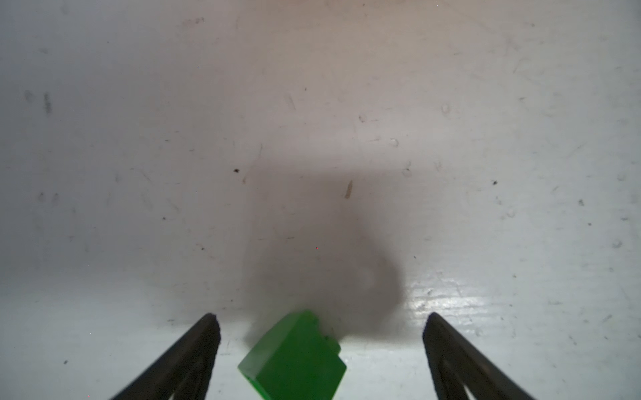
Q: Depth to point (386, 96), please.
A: I'd estimate 0.104 m.
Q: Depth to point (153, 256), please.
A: I'd estimate 0.116 m.
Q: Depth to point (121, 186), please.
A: I'd estimate 0.115 m.
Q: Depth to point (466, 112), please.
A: I'd estimate 0.102 m.
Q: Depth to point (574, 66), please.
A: I'd estimate 0.098 m.
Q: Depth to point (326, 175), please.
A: I'd estimate 0.108 m.
